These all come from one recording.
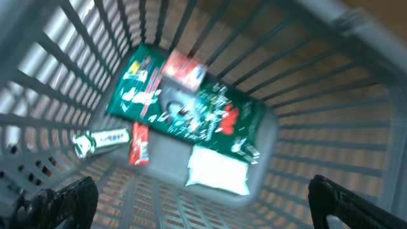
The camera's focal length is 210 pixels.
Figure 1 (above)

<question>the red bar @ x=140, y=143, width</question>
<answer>28 millimetres</answer>
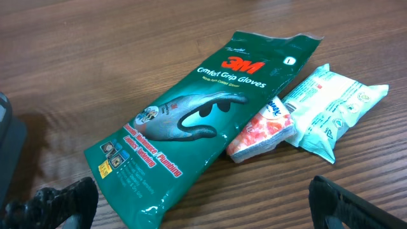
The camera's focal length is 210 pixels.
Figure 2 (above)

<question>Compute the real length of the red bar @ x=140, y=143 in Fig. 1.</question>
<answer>74 millimetres</answer>
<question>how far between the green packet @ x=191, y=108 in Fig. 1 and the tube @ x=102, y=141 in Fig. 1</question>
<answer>165 millimetres</answer>
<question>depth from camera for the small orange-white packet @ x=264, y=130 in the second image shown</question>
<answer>202 millimetres</answer>
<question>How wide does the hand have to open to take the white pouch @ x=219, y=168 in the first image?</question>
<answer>64 millimetres</answer>
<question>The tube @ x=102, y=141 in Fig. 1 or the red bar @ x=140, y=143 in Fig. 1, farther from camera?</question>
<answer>the red bar</answer>
